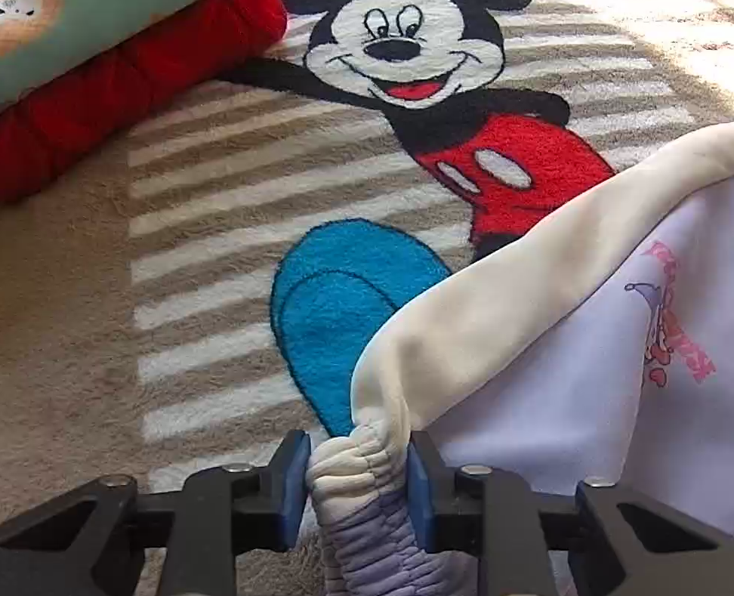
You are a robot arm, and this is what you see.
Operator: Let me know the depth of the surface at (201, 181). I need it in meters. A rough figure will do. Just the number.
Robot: 0.25
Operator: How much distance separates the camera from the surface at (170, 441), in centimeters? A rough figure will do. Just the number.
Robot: 19
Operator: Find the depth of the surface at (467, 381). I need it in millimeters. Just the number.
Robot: 156
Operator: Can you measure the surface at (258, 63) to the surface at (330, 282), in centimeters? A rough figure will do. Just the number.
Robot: 15
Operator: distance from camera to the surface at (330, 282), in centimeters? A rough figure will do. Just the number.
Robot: 22
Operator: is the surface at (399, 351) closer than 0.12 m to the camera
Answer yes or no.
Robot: No.
